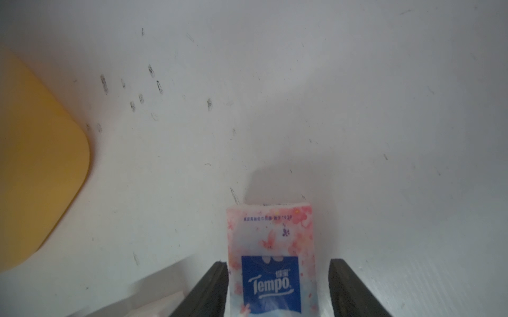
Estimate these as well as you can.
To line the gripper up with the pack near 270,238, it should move 0.0 centimeters right and 1.4 centimeters up.
